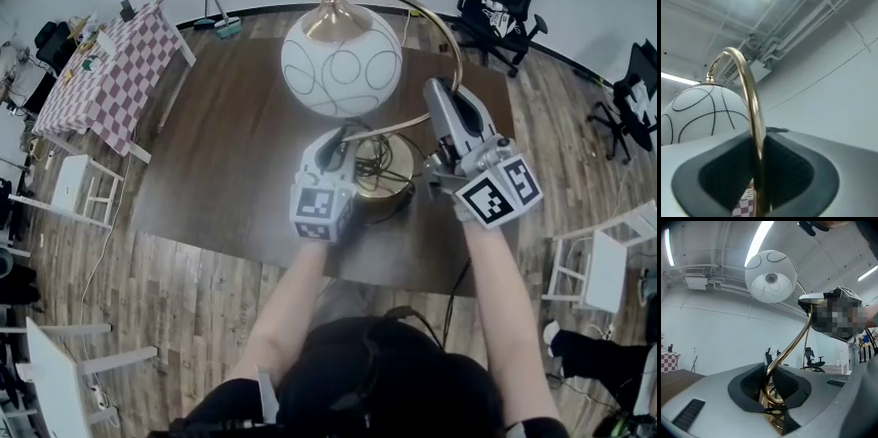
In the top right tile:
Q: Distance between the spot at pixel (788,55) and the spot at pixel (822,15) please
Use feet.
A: I'd say 4.1 feet.
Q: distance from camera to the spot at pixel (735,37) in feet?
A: It's roughly 7.9 feet from the lens.
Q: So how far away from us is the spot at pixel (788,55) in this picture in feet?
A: 9.2 feet, roughly.
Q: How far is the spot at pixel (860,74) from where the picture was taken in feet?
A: The depth is 5.5 feet.
